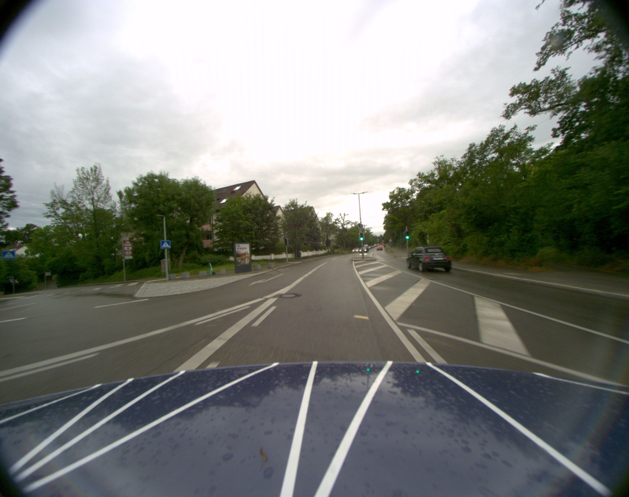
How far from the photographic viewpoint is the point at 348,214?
62.1 m

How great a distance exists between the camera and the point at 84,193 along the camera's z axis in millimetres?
32941

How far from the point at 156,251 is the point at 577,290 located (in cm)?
3416

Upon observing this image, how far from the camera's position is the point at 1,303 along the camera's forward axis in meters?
12.0

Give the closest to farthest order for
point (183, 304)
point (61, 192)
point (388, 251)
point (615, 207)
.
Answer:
1. point (183, 304)
2. point (615, 207)
3. point (61, 192)
4. point (388, 251)

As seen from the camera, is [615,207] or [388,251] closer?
[615,207]

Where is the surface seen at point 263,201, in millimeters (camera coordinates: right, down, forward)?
(-6886, -6566, 29262)

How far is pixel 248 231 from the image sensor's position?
96.6 feet

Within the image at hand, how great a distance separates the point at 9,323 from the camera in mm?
6847

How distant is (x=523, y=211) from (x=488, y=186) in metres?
3.69

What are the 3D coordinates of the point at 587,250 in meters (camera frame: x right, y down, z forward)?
(17.82, -0.04, 14.49)

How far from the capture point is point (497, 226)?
546 inches

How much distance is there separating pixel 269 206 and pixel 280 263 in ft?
25.6

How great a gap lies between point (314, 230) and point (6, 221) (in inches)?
1414

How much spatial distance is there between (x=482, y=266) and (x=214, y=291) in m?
16.5

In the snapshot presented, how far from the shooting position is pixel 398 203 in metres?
67.9

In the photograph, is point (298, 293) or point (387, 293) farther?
point (298, 293)

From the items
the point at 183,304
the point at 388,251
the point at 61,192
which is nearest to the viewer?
the point at 183,304

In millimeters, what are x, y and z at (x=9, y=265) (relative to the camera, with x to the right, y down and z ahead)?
(-25193, 1188, 18141)

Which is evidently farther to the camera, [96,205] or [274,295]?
[96,205]

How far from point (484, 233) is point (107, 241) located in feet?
146

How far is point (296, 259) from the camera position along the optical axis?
111 ft

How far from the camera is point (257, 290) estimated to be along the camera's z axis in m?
9.73
